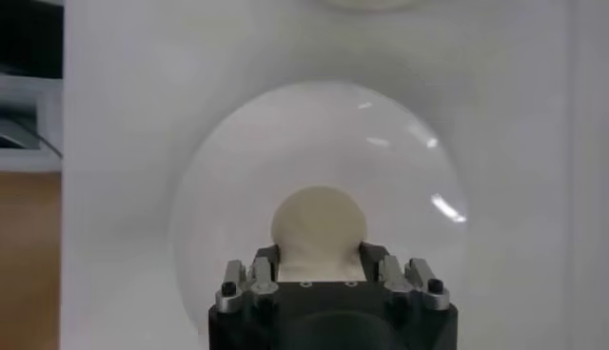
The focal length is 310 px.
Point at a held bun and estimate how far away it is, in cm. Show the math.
Position in the image: (319, 228)
Endpoints: (271, 233), (365, 233)
Size in pixels = 365 - 271 = 94 px
Physical size ≈ 6.9 cm
Distance from the camera = focal length * physical size / size in pixels = 310 * 6.9 / 94 = 22.8 cm
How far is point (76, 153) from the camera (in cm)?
29.4
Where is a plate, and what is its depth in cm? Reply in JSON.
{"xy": [228, 181], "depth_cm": 31.2}
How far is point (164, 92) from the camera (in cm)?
31.0
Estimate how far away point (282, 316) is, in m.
0.138
